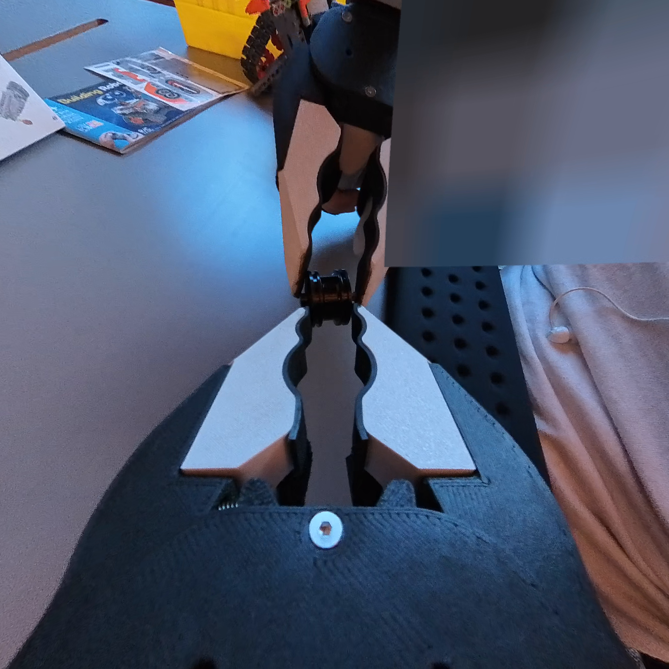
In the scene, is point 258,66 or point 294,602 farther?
point 258,66

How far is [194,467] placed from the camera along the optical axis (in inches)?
2.53

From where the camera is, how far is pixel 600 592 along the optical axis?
180mm

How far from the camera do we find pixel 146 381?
0.571 ft

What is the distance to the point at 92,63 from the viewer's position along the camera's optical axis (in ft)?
1.24

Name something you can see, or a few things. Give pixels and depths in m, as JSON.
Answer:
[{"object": "tracked brick model", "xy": [271, 54], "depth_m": 0.391}, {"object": "pale garment", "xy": [597, 416], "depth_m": 0.169}, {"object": "grey table", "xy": [127, 271], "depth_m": 0.214}, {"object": "small black ribbed wheel hub", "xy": [328, 297], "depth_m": 0.141}]

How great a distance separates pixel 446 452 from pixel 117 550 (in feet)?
0.23

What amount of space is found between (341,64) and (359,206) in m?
0.07

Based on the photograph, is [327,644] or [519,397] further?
[519,397]

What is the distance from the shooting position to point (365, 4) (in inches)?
5.96

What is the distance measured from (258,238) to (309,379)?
0.471 ft

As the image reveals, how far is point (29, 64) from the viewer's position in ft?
1.16

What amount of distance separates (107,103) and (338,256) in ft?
1.13

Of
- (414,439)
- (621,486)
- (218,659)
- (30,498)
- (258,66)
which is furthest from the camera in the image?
(258,66)

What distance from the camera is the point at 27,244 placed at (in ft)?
0.70

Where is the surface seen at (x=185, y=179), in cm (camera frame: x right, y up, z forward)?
(-15.0, 15.6, 28.2)

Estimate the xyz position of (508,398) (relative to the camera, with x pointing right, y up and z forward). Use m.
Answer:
(0.114, -0.042, 0.183)

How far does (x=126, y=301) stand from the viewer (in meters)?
0.20
